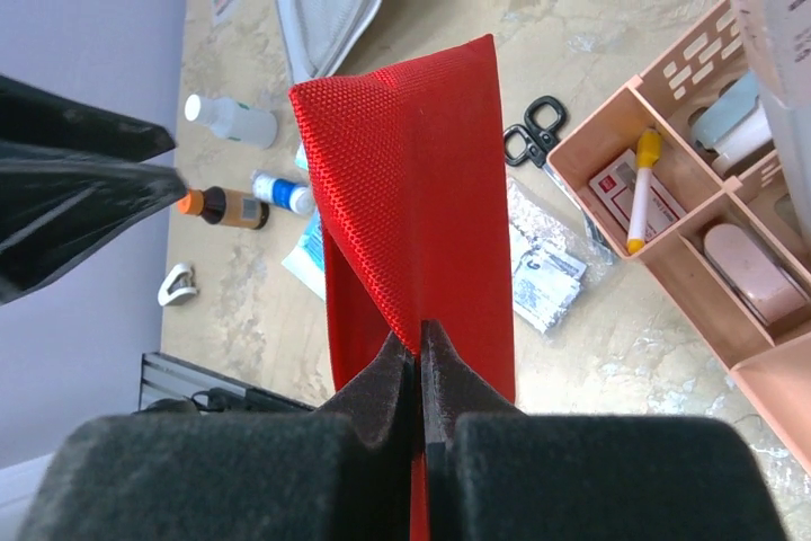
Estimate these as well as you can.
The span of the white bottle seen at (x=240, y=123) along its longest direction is 103 millimeters.
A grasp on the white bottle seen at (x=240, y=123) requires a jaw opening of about 43 millimeters.
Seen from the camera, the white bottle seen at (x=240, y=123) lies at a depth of 554 millimeters.
